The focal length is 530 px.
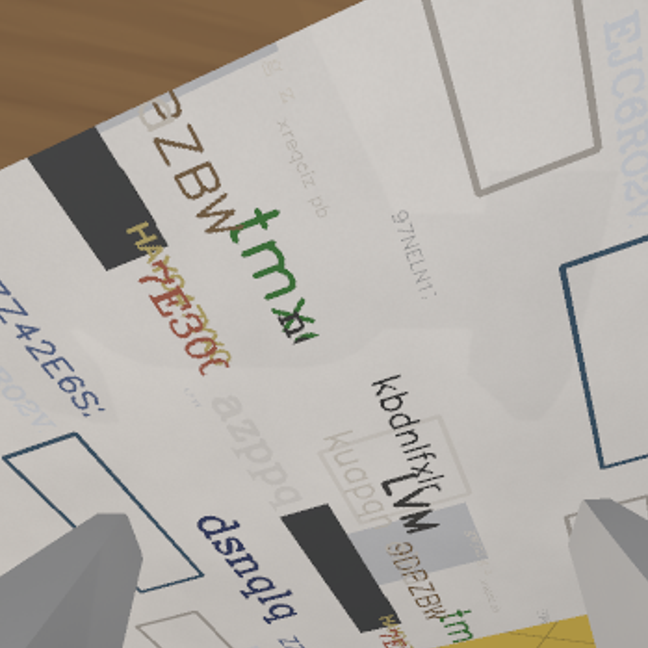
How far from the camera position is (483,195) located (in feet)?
0.372

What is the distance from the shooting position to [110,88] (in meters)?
0.108

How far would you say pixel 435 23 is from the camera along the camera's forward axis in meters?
0.099

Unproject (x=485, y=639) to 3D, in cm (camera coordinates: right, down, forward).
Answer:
(6.5, 12.7, 20.1)

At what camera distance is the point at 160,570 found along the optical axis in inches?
7.16

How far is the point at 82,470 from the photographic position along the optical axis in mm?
160

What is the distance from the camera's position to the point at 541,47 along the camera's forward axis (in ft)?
0.326

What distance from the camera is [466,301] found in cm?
12.6

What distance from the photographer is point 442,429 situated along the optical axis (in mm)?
146

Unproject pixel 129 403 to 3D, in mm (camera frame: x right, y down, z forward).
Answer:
(-53, 22, 146)

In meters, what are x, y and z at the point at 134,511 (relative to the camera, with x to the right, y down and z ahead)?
(-0.059, 0.059, 0.168)

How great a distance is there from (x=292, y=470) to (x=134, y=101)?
0.338 feet

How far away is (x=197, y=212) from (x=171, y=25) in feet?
0.115

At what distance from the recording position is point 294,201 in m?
0.117

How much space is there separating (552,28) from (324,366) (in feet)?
0.288
